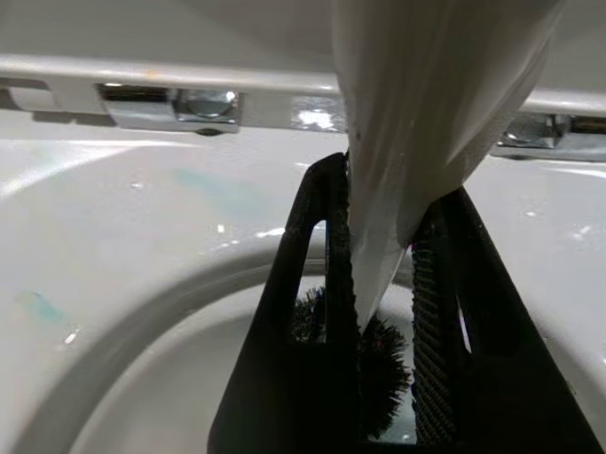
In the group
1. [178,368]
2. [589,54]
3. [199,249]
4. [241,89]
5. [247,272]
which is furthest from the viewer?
[178,368]

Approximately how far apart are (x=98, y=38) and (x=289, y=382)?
18.0cm

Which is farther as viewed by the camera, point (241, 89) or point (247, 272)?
point (247, 272)

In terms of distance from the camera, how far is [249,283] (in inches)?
11.75

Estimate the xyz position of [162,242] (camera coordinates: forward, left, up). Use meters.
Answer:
(0.252, 0.061, -0.006)

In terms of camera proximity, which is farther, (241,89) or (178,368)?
(178,368)

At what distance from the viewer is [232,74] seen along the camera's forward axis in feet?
0.737

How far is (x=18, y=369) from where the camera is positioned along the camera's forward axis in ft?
0.785

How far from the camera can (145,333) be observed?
27.9 centimetres

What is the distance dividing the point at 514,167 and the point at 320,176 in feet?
0.561

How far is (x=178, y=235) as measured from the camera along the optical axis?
253mm

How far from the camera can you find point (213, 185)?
25.9 cm

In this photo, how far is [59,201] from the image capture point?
25.7 centimetres

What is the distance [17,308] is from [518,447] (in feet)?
0.748

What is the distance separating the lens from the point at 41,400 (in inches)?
9.41

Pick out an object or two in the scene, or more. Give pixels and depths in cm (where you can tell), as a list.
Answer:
- bowl (17, 238): 25.3 cm
- toilet brush (436, 60)

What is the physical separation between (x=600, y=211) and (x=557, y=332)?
0.058 meters

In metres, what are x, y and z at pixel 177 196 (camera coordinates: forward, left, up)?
(0.258, 0.056, 0.014)
